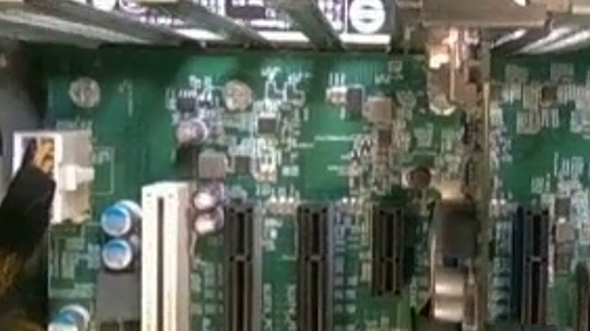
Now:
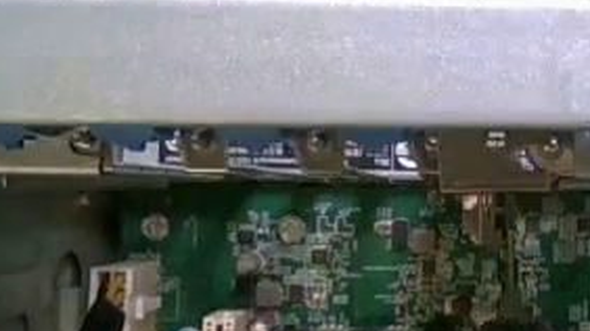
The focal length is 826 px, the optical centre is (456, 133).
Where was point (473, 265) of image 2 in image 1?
[432, 135]
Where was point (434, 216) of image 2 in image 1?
[391, 83]
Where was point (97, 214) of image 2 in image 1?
[18, 79]
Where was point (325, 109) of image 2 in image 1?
out of view
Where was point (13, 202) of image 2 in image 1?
out of view
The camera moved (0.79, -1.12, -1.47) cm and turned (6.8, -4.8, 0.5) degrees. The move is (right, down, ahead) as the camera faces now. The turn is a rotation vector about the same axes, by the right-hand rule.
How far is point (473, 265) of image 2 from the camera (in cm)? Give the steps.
Same point in image 1: (432, 135)
Lens distortion: small
With the camera's turn undone = (432, 135) rotated by (-6.8, 4.8, -0.5) degrees = (502, 234)
Shift in y = 234 − 265 = -31 px
Pixels from centre = 234 − 133 = 101 px
Depth = (focal length × move down − pixels from centre × move ahead) / shift = (826 × (-1.12) − 101 × (-1.47)) / (-31) = (-925.12 − (-148.47)) / (-31) = -776.65 / (-31) = 25.1 cm
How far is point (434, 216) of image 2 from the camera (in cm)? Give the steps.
Same point in image 1: (391, 83)
Lens distortion: small
With the camera's turn undone = (391, 83) rotated by (-6.8, 4.8, -0.5) degrees = (460, 181)
Shift in y = 181 − 216 = -35 px
Pixels from centre = 181 − 133 = 48 px
Depth = (focal length × move down − pixels from centre × move ahead) / shift = (826 × (-1.12) − 48 × (-1.47)) / (-35) = (-925.12 − (-70.56)) / (-35) = -854.56 / (-35) = 24.4 cm
